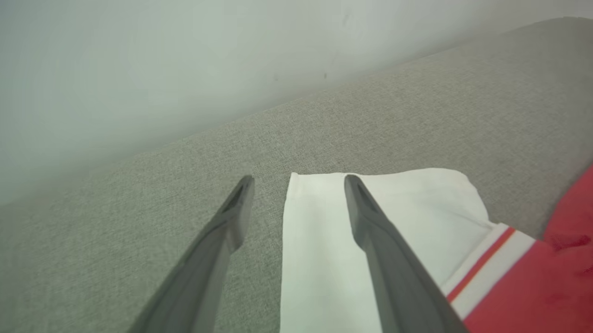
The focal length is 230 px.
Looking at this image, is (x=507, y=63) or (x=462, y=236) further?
(x=507, y=63)

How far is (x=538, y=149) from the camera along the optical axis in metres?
0.200

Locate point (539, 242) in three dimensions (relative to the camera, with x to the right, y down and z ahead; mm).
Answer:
(166, 46, 146)

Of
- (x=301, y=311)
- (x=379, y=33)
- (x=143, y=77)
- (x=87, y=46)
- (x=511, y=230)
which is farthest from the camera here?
(x=379, y=33)

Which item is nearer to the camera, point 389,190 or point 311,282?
point 311,282

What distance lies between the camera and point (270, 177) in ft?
0.601

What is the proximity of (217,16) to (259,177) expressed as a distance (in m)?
0.217

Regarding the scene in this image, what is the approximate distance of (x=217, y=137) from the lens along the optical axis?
0.708 feet

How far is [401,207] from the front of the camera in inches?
6.57

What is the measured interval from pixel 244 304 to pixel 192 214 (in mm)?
75

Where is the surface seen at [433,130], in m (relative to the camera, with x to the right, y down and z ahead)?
(0.131, -0.044, 0.215)

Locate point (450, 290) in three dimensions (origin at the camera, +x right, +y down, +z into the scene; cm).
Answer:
(9.2, 6.9, 13.2)

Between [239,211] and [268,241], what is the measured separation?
0.236 feet

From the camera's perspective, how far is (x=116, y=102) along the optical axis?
0.279m

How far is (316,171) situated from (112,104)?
0.285m

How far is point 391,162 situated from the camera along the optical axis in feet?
0.627

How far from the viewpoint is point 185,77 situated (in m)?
0.295

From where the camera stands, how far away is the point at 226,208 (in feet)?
0.287

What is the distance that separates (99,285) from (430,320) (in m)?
0.184

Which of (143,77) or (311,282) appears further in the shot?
(143,77)

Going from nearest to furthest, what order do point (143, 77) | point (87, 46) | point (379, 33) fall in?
1. point (87, 46)
2. point (143, 77)
3. point (379, 33)

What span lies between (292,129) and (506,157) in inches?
7.67

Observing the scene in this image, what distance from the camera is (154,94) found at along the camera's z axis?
0.294m
